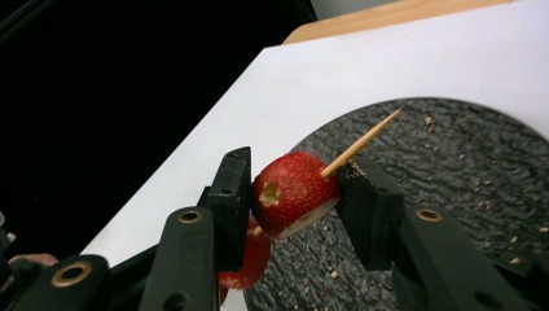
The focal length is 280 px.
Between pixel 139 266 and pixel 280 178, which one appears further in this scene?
pixel 280 178

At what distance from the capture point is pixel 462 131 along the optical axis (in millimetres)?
185

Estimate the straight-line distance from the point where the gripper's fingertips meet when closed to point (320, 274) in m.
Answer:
0.110

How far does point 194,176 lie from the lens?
1.324ft

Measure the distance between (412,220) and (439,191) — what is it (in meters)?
0.131

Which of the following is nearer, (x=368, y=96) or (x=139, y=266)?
(x=139, y=266)

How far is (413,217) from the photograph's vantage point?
0.224 feet

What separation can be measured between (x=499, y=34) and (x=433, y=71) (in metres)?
0.057

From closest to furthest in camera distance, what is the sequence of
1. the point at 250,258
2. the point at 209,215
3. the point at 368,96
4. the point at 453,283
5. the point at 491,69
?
the point at 453,283 < the point at 209,215 < the point at 250,258 < the point at 491,69 < the point at 368,96

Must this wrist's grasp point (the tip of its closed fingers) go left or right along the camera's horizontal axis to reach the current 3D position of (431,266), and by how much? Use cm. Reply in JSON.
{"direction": "right", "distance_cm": 2.1}

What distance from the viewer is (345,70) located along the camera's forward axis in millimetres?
353

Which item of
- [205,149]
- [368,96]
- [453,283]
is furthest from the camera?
[205,149]

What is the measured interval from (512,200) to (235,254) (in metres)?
0.152

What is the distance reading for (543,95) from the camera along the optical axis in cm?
18.9

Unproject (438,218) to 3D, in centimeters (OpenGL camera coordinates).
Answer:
(4.0, -1.5, -6.8)

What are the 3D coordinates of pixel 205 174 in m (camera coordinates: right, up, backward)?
(-0.095, -0.026, -0.390)

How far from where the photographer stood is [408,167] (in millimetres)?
200

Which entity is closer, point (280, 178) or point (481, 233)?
point (280, 178)

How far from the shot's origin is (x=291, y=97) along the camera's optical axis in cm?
38.6

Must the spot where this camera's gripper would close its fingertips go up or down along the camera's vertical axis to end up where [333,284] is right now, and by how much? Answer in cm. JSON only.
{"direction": "down", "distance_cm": 7.7}

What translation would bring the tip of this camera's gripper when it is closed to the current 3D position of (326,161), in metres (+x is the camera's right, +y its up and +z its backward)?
(0.038, 0.001, -0.137)

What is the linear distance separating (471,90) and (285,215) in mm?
220

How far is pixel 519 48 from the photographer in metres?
0.222

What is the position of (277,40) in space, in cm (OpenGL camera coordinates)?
(1.5, 46.6, -114.6)

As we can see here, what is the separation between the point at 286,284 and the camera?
19.6 cm

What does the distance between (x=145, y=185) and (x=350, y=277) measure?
0.400 meters

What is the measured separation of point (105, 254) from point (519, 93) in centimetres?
50.3
